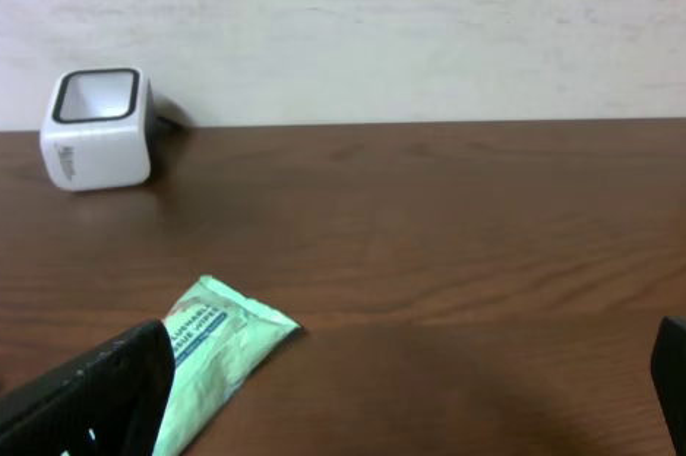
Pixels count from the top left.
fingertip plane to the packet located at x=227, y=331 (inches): 5.7
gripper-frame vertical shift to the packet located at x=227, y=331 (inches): down: 4.6
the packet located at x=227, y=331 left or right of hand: left
